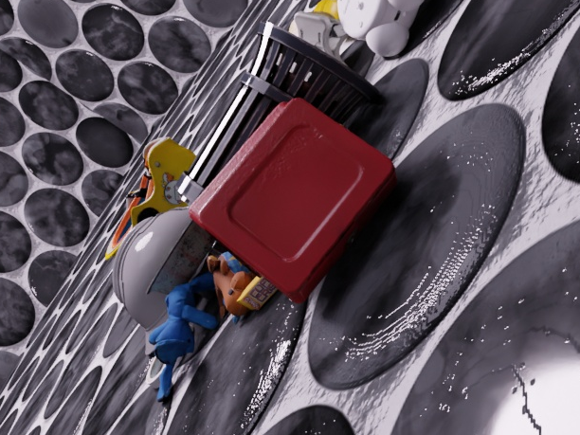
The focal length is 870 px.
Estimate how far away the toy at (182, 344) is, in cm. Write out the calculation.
Endpoints: (210, 272), (158, 401)
Real span ≈ 16.9 cm
Span in pixels = √((210 - 158)² + (401 - 272)²) = 139 px
Depth = focal length × real span / span in pixels = 870 × 16.9 / 139 = 105.8 cm
